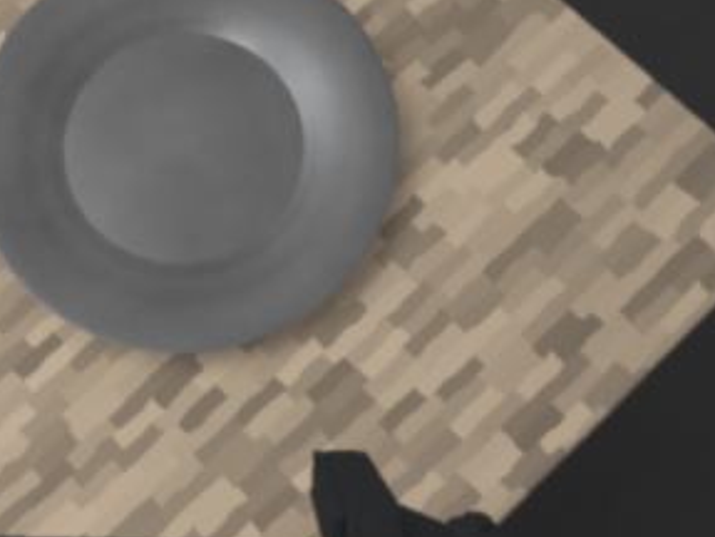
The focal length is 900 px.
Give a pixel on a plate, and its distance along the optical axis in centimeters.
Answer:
[184,147], 47.7 centimeters

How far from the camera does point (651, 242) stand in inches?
19.78

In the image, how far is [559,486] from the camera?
1.206 m

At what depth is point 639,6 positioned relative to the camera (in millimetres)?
1347

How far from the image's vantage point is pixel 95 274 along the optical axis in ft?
1.482

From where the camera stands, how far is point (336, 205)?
0.474 metres

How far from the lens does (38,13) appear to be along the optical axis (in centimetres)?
46.9

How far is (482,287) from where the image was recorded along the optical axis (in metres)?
0.487

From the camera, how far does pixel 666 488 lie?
1222 mm

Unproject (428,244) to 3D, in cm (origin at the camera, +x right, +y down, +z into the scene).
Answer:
(3.5, -1.3, 48.8)

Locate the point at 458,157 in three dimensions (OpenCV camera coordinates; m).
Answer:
(0.051, -0.059, 0.499)
